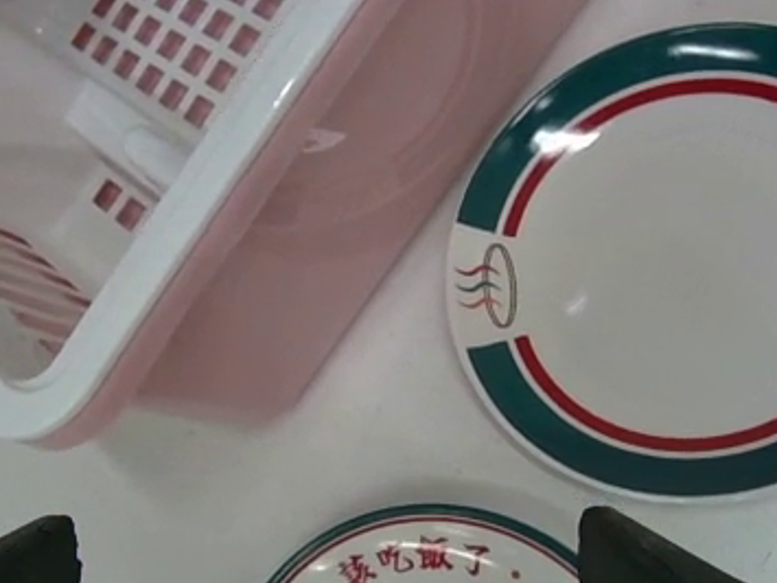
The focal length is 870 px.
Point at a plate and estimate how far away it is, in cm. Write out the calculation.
Pixel: (714, 246)
Edge pixels: (712, 25), (712, 496)
Apparent span = 496 - 25 = 471 px
Real span ~ 17.6 cm
Depth = focal length * real span / apparent span = 870 * 17.6 / 471 = 32.5 cm
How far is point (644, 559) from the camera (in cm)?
11.6
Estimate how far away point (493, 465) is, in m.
0.337
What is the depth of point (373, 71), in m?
0.257
